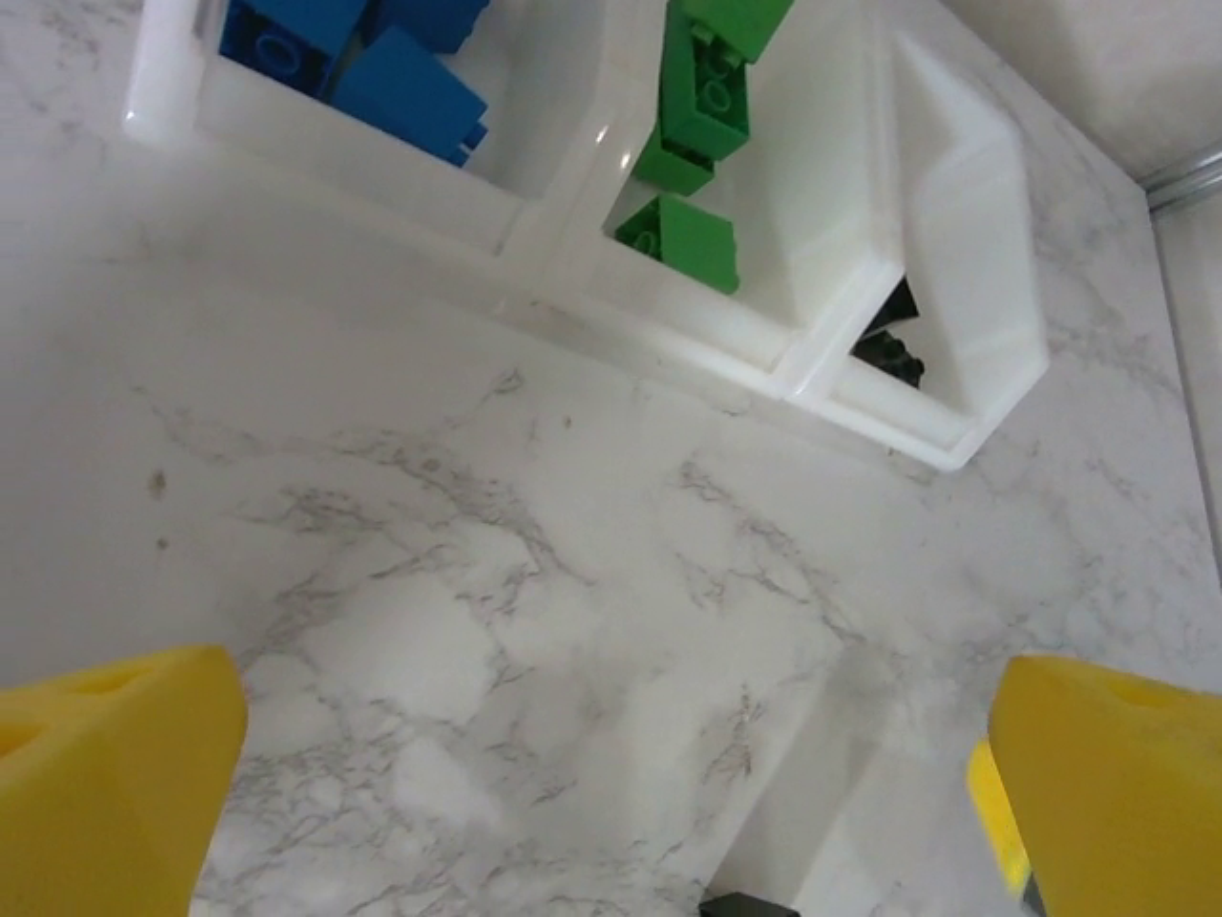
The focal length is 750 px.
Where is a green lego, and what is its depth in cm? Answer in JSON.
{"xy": [669, 230], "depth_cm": 28.7}
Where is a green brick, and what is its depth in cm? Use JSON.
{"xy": [701, 109], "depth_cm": 30.4}
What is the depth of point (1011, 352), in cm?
35.3
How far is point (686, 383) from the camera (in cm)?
32.0
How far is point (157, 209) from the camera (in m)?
0.22
